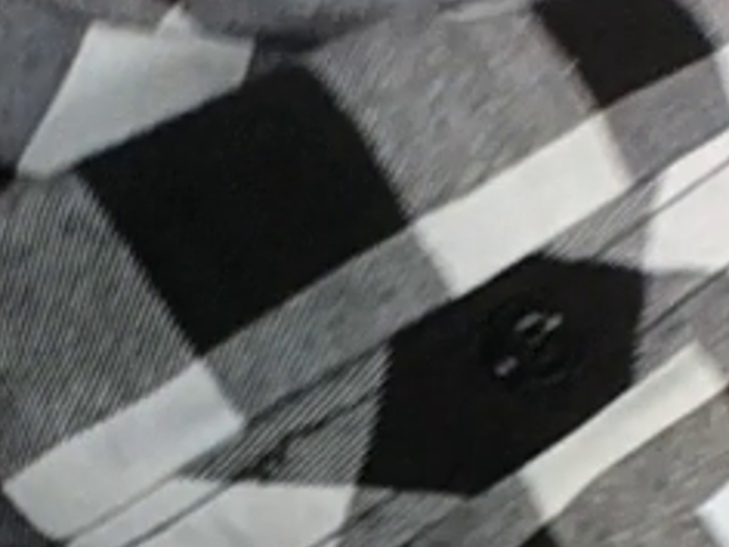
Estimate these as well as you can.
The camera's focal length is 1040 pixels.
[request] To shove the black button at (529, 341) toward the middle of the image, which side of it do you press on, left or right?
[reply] right
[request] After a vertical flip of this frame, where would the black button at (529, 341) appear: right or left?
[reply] right
